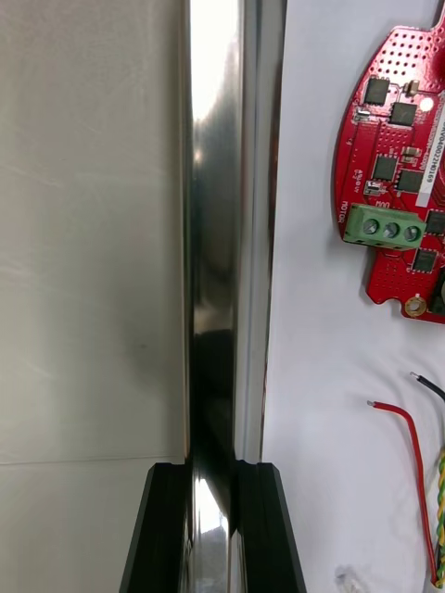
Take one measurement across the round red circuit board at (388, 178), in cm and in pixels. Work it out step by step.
True size ≈ 7.5 cm
Opposite edges: (388, 33), (388, 300)
Size in the image = 300 - 33 = 267 px
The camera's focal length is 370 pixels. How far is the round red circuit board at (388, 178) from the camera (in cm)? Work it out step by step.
Depth = focal length * true size / size in the image = 370 * 7.5 / 267 = 10.4 cm
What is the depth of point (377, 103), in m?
0.101
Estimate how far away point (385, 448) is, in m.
0.137
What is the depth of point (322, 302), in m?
0.118
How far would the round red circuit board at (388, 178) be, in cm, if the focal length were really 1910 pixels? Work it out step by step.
Depth = focal length * true size / size in the image = 1910 * 7.5 / 267 = 53.7 cm
